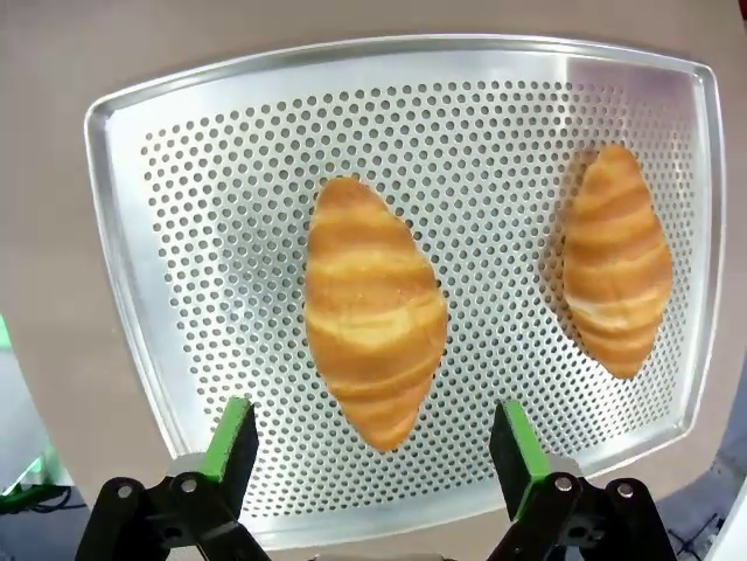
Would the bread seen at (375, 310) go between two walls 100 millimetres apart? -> yes
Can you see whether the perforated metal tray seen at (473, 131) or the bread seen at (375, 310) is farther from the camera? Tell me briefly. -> Looks like the perforated metal tray.
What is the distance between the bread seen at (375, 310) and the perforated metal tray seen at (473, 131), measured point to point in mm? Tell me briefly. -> Close to 110 millimetres.
